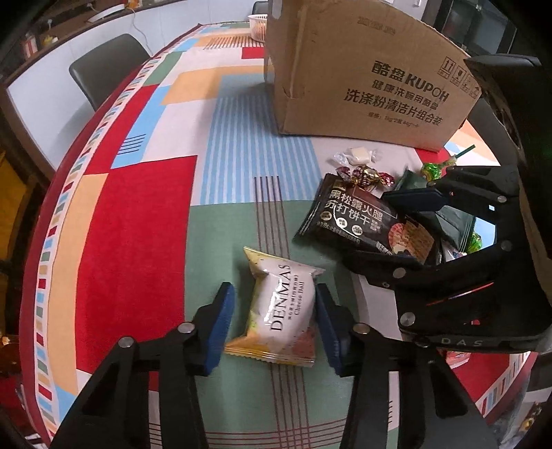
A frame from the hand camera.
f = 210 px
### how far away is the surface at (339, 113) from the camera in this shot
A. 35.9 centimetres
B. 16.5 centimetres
B.

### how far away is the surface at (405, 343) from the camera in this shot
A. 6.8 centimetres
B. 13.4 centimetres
A.

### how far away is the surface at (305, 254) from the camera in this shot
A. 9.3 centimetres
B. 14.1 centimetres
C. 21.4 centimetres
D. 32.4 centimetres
B.

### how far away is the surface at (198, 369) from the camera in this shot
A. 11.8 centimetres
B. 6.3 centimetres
B.

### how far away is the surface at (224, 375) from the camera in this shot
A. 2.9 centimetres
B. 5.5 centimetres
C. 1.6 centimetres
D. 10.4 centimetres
D.

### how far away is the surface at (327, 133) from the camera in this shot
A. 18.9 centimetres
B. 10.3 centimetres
A.

